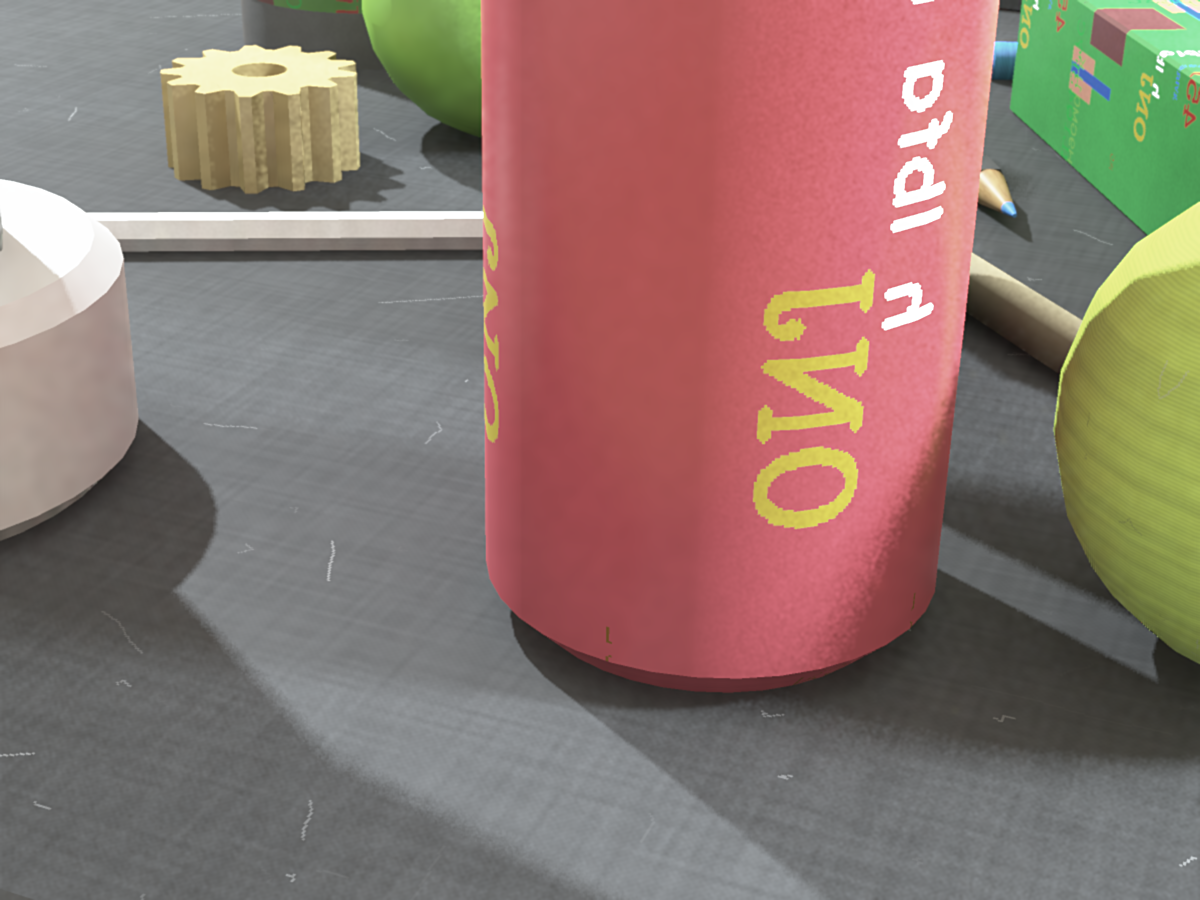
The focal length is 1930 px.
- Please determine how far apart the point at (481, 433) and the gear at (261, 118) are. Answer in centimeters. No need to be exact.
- Approx. 13 centimeters
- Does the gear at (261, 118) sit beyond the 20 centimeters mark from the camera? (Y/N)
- Y
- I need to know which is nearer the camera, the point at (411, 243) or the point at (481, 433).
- The point at (481, 433)
